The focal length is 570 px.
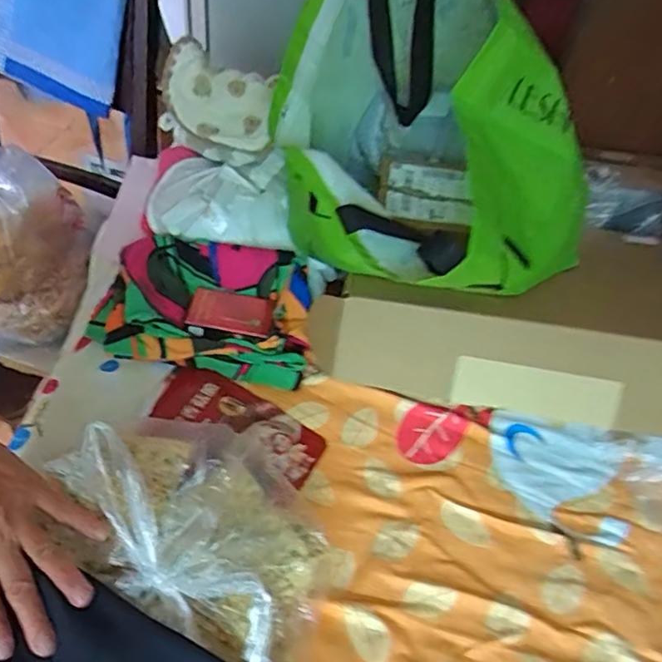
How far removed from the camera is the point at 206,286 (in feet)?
2.014

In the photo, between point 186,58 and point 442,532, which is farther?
point 186,58

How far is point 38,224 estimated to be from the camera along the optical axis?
2.352 feet

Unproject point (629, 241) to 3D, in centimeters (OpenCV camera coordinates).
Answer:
(33.5, -10.0, 69.4)

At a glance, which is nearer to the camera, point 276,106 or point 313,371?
point 276,106

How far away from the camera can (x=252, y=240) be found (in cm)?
62.8

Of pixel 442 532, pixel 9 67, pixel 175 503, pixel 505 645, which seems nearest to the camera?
pixel 175 503

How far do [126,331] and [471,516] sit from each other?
370mm

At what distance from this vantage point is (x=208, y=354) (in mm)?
563

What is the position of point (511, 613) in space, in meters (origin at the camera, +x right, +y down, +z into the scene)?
(0.147, 0.234, 0.478)

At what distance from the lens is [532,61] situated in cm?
50.9

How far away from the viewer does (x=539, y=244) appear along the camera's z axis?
51.3 centimetres

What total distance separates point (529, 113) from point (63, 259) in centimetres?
59.6

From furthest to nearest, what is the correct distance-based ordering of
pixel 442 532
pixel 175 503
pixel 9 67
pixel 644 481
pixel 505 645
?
pixel 9 67 → pixel 644 481 → pixel 442 532 → pixel 505 645 → pixel 175 503

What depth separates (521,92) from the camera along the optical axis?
1.711ft

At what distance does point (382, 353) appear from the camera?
55.7 centimetres

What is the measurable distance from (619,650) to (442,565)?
0.144 metres

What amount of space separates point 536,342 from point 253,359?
263 millimetres

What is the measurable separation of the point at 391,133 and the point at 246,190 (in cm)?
17.0

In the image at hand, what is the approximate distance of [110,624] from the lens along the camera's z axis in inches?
14.71

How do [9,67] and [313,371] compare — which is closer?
[313,371]

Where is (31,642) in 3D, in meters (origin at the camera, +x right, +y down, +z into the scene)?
(-0.214, 0.223, 0.372)

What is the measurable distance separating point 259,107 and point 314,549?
1.565 ft
